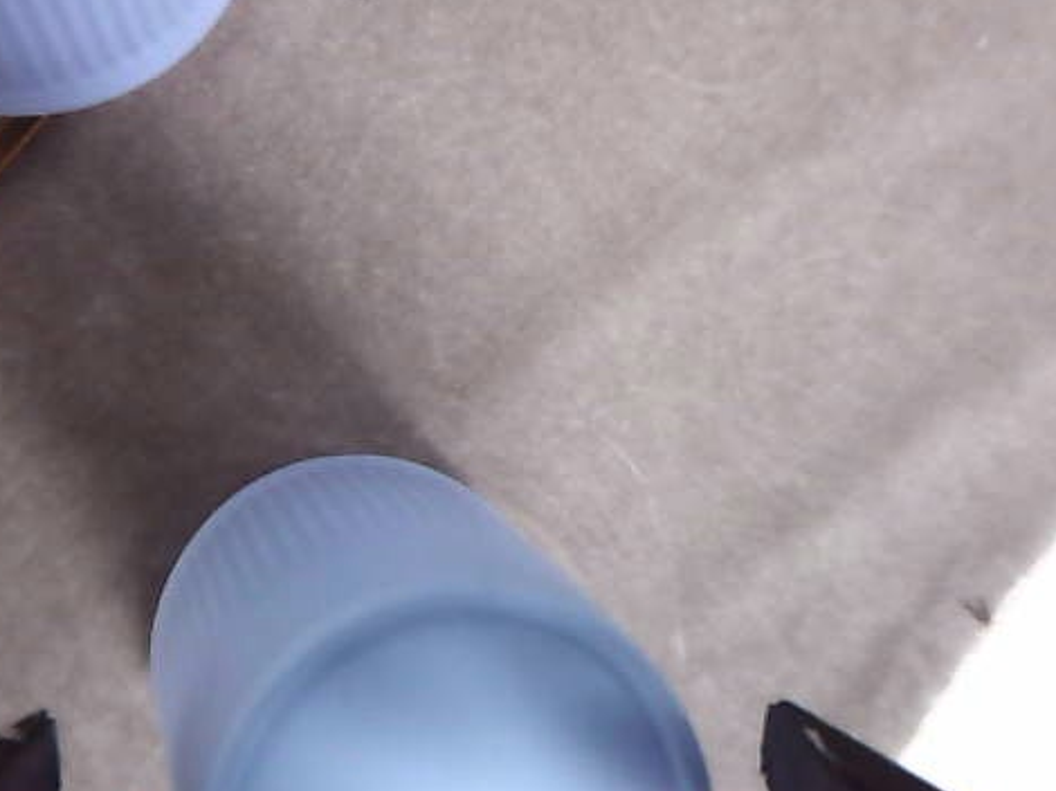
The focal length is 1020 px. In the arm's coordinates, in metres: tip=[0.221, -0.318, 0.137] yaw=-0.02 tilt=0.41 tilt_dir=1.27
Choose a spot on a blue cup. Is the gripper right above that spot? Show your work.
Blue cup: at (439, 778)
Where the gripper would land: (422, 738)
Gap right in the image ≈ -0.001 m
Gap up in the image ≈ 0.001 m
Image right, in the arm's axes = (cos(yaw), sin(yaw)) = (cos(-0.02), sin(-0.02)) = (1.000, -0.020)
Image up, in the arm's axes = (-sin(yaw), cos(yaw)) = (0.020, 1.000)
Move = gap right × image right + gap up × image up = -0.001 × (1.000, -0.020) + 0.001 × (0.020, 1.000) = (-0.001, 0.001) m
Target = tip + move = (0.221, -0.318) + (-0.001, 0.001) = (0.220, -0.317) m
Length of the move = √((-0.001)² + 0.001²) = 0.001 m
Lined up (within 0.02 m)? 0.001 < 0.02, so yes
